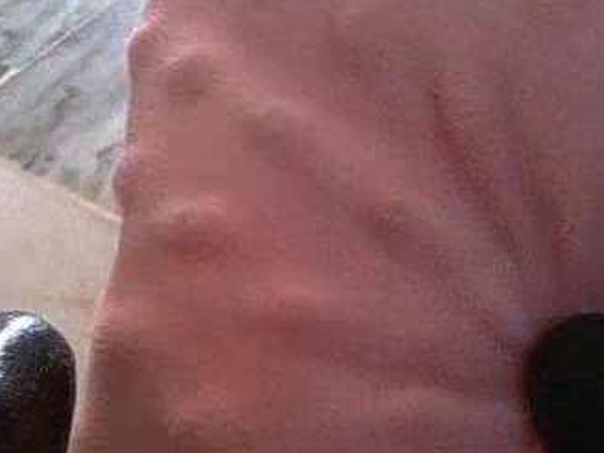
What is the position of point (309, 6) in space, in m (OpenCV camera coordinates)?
(0.001, -0.031, 0.110)

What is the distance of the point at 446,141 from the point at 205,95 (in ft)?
0.115

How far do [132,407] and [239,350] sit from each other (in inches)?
0.66

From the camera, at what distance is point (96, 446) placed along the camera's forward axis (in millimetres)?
98

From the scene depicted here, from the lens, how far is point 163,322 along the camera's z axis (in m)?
0.097

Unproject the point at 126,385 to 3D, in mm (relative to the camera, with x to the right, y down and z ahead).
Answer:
(-23, 21, 97)

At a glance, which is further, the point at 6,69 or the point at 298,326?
the point at 6,69

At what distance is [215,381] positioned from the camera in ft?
0.298

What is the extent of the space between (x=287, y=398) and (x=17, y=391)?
0.102 feet

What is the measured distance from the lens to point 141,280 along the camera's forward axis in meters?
0.103

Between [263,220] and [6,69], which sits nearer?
[263,220]

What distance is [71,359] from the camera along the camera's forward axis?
99 millimetres

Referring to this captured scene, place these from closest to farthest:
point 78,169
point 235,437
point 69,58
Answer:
1. point 235,437
2. point 78,169
3. point 69,58

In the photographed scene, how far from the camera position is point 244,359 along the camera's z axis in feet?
0.300

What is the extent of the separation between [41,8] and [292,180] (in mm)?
754

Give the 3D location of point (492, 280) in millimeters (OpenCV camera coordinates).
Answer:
(25, 7, 100)

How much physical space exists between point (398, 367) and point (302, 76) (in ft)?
0.141

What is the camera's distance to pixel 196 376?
0.302 feet

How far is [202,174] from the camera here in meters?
0.105

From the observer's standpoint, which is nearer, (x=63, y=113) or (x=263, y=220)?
(x=263, y=220)

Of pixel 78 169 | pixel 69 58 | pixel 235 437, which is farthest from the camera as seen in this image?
pixel 69 58

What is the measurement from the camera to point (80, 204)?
0.580 metres
